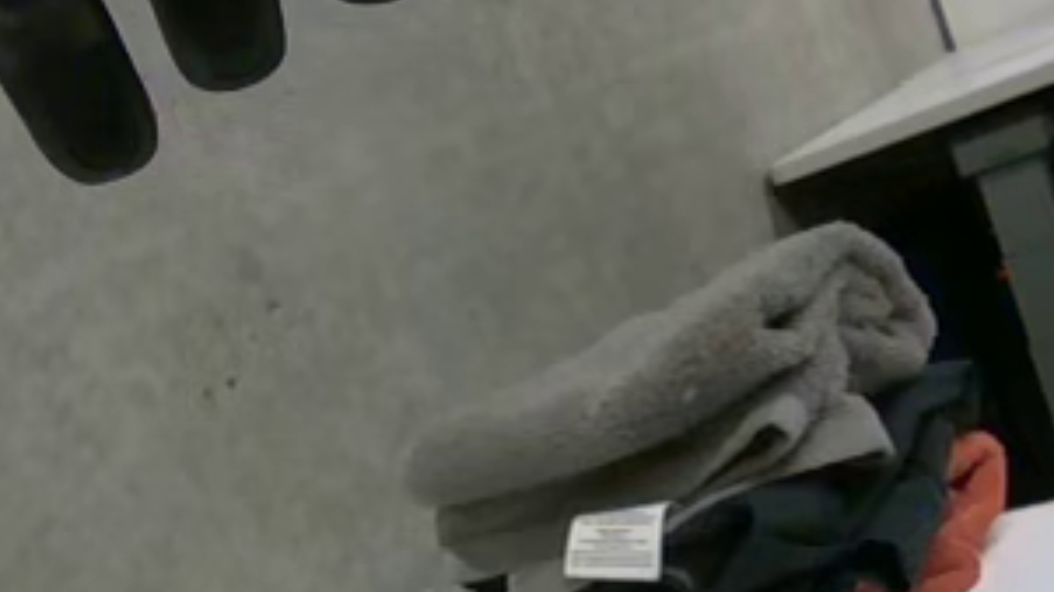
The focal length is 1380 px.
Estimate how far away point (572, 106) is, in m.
1.35
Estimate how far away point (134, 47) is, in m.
0.88
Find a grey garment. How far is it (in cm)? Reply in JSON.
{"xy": [849, 432], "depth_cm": 55.6}
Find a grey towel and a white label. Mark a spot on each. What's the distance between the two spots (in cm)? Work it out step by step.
Grey towel: at (691, 404), depth ≈ 55.6 cm
White label: at (614, 544), depth ≈ 58.2 cm
Gap in the image plane ≈ 6.6 cm
Depth gap = 58.2 - 55.6 = 2.6 cm
Straight-line distance = sqrt(gap in the image plane^2 + depth gap^2) = sqrt(6.6^2 + 2.6^2) = 7.1 cm
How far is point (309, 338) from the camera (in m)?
0.97
